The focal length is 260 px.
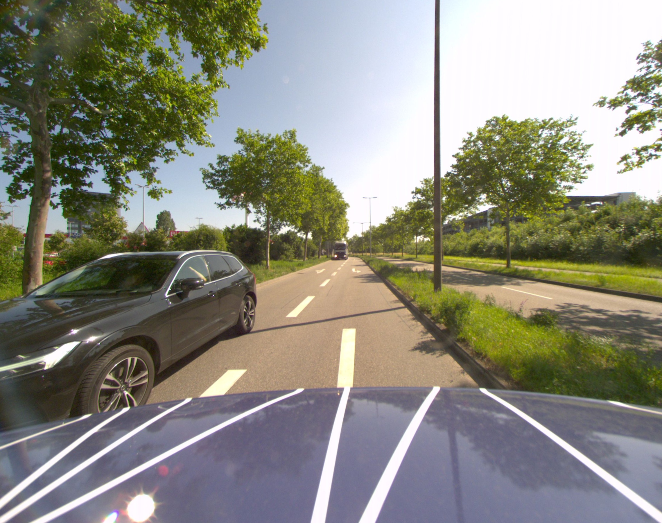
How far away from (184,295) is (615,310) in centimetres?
1073

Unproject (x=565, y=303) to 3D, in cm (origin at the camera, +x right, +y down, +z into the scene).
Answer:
(765, 137, 817)

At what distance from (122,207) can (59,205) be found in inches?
52.0

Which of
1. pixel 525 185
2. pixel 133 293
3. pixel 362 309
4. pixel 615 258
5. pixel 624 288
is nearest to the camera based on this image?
pixel 133 293

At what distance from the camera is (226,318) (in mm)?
4632

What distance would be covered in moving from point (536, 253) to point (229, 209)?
33951 millimetres

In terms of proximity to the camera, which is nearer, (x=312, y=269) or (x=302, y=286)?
(x=302, y=286)

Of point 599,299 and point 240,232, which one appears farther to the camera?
point 240,232

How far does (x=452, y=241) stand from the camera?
65045 millimetres

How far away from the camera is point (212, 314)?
161 inches

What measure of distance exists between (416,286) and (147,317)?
8597mm

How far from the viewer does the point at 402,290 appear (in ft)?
26.7

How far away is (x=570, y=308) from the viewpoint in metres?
7.43

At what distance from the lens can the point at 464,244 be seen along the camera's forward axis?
2270 inches

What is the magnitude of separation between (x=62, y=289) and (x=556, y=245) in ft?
122

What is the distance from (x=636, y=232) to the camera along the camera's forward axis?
20.7 metres

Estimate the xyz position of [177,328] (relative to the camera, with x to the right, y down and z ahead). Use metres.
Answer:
(-1.83, 0.79, 3.32)

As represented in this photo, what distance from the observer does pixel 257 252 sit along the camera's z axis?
111 ft

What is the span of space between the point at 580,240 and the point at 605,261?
3.96m

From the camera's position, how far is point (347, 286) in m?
12.7

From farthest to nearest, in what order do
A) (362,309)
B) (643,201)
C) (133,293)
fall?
(643,201) > (362,309) > (133,293)

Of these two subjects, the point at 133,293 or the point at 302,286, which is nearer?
the point at 133,293

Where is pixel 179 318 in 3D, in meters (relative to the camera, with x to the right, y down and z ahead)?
(-1.81, 0.68, 3.32)
